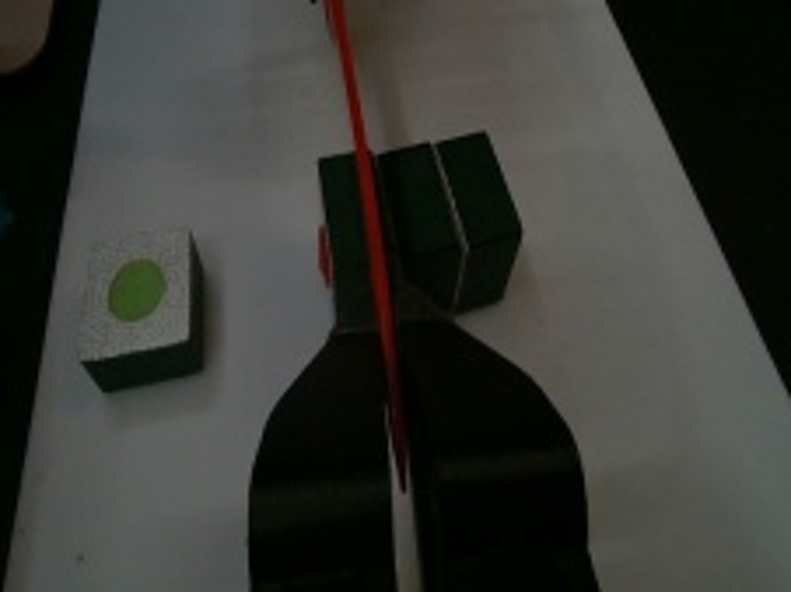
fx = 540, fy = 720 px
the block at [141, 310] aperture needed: 3.7cm.
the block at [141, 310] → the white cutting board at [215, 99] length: 9.0cm.
